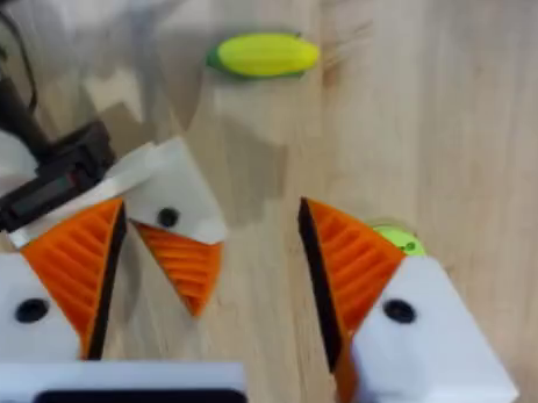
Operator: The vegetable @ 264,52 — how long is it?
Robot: 8.9 cm
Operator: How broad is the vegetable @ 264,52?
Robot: 3.4 cm
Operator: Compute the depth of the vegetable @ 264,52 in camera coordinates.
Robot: 33.0 cm
